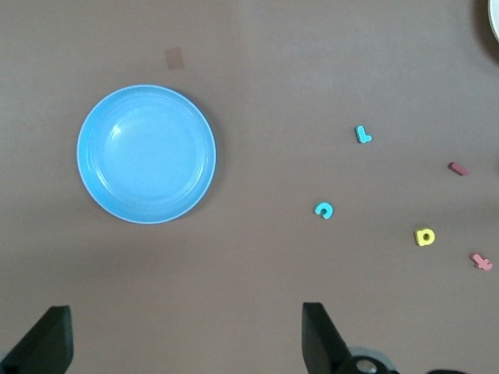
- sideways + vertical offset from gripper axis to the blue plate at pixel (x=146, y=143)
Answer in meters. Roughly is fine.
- 0.09m to the left, then 0.06m up
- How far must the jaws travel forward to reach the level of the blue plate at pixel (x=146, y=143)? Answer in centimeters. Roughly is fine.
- 41cm
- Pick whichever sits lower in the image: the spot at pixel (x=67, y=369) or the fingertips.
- the spot at pixel (x=67, y=369)
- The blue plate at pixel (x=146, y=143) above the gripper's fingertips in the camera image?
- yes
